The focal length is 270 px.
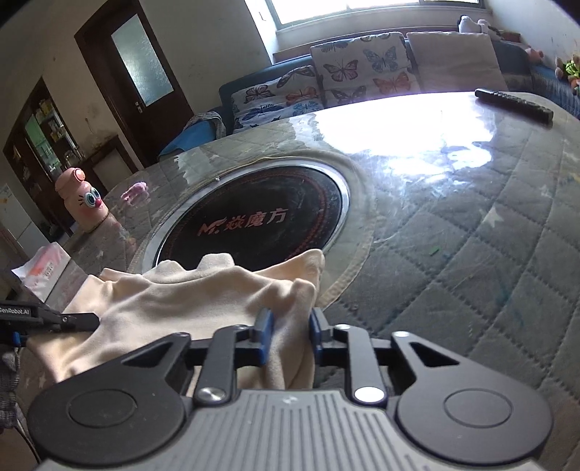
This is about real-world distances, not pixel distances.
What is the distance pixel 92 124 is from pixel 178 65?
1336 millimetres

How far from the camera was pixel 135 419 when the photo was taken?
0.041 m

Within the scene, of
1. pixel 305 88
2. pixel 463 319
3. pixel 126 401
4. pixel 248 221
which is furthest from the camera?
pixel 305 88

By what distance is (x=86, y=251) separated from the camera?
1.400ft

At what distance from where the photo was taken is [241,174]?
1.289 ft

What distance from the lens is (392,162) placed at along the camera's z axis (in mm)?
283

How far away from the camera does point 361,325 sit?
0.533 ft

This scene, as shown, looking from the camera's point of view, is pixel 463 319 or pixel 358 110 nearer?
pixel 463 319

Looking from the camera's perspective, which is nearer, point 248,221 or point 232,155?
point 248,221

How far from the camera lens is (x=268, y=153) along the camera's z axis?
41.6 cm

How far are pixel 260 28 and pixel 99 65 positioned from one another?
173.2cm

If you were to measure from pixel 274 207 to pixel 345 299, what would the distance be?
155mm

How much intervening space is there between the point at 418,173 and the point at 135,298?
0.302 meters

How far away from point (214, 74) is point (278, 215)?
2.036 metres

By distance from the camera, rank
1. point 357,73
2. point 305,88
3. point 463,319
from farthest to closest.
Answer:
point 305,88 → point 357,73 → point 463,319

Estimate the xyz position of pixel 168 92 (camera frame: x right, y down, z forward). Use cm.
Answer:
(-120.7, -157.1, 213.7)

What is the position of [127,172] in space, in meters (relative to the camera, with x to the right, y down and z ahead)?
(-1.825, -0.881, 2.533)

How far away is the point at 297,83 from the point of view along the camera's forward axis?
59.19 inches

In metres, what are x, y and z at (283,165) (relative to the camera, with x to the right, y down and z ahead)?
(-0.009, -0.121, 0.368)

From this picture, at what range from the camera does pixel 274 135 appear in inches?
18.56

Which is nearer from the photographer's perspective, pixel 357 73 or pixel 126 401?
pixel 126 401

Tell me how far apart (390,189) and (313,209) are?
8.1 centimetres

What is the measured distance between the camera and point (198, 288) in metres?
0.190
